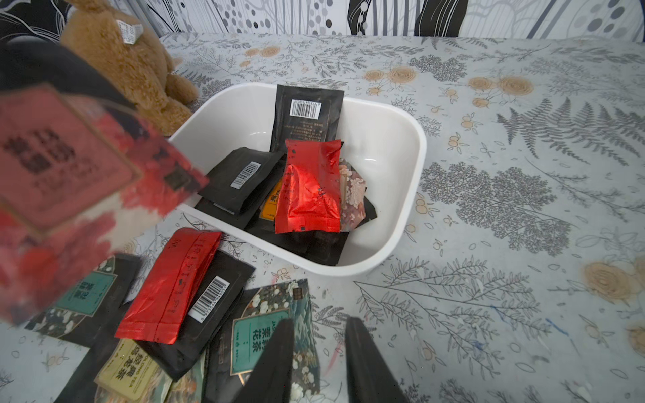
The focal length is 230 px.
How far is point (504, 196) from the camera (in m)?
0.222
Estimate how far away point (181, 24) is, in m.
0.559
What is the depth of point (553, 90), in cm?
28.4
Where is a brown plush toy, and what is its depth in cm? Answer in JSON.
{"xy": [135, 66], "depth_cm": 27.1}
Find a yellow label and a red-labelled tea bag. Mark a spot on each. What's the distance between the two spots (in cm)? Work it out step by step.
Yellow label: at (128, 370), depth: about 18.1 cm
Red-labelled tea bag: at (310, 192), depth: about 18.1 cm
Difference in the image plane: about 19.7 cm
Depth difference = 18.1 - 18.1 = 0.0 cm
Straight-line distance = sqrt(difference in the image plane^2 + depth difference^2) = sqrt(19.7^2 + 0.0^2) = 19.7 cm
